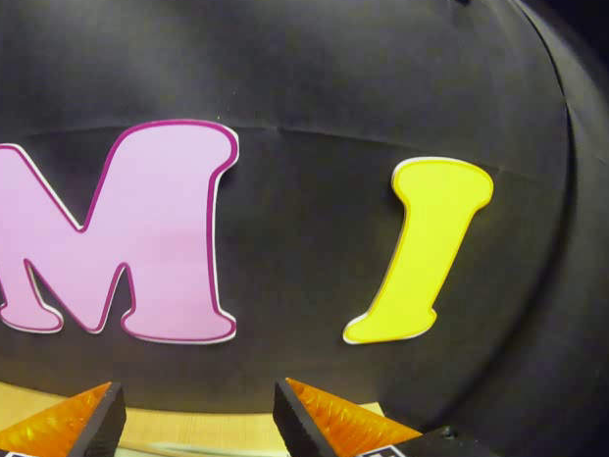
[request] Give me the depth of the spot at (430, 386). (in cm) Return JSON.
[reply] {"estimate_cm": 56.2}
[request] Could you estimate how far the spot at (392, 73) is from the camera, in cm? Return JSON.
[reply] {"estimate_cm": 29.9}
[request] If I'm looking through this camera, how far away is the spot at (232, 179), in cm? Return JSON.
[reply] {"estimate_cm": 29.6}
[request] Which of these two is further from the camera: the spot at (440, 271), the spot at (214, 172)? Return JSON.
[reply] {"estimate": "spot at (440, 271)"}
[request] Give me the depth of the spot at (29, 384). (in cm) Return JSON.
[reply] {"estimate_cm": 39.0}
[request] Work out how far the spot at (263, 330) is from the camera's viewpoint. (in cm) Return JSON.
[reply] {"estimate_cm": 37.9}
